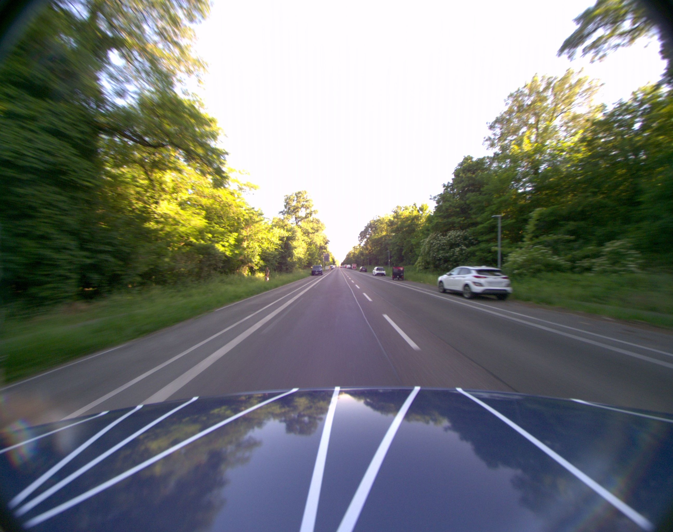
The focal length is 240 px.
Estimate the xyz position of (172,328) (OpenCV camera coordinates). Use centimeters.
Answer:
(-504, 181, 721)

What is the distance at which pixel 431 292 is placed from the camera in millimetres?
14756

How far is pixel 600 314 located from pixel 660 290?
483 cm

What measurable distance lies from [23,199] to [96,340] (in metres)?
6.46

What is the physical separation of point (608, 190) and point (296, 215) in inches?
2447

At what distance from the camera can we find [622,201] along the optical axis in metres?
19.0

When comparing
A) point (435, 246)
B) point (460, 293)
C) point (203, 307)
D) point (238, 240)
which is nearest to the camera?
point (203, 307)

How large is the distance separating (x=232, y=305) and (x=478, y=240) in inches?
1048

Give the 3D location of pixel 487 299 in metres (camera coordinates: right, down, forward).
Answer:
(7.76, 1.58, 12.26)

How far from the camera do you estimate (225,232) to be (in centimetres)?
2147

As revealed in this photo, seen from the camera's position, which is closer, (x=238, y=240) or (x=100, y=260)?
(x=100, y=260)

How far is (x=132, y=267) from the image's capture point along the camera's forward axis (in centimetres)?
1119

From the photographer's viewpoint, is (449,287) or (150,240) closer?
(449,287)

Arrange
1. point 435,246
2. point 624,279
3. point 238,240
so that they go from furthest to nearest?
point 435,246 > point 238,240 > point 624,279

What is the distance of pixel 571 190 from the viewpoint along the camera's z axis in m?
22.0

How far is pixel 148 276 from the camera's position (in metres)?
14.3

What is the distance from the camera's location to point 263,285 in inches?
687

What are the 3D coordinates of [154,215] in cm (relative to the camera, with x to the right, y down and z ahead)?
(-1373, -400, 1770)

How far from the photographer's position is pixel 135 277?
11.5m

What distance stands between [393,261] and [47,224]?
6531 centimetres

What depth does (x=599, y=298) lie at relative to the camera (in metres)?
10.7

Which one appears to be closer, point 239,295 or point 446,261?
point 239,295

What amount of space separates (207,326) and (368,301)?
6.59 meters
